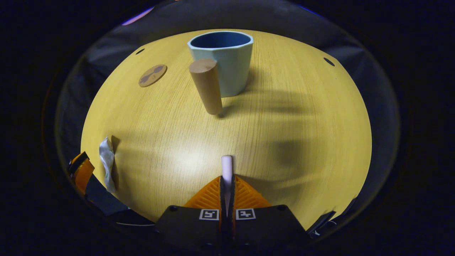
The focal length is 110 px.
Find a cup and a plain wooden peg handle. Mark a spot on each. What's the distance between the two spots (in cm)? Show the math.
Cup: pixel (223, 60), depth ≈ 9.7 cm
Plain wooden peg handle: pixel (206, 85), depth ≈ 9.0 cm
Difference across the image ≈ 4.1 cm
Depth difference = 9.7 − 9.0 = 0.7 cm
Total distance = √(difference across the image² + depth difference²) = √(4.1² + 0.7²) = 4.2 cm
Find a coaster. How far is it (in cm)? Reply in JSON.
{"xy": [153, 75], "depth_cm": 19.6}
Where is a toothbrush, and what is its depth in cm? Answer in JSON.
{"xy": [226, 165], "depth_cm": 13.8}
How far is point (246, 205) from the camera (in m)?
0.08
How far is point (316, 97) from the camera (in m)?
0.17
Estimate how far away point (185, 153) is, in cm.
15.2
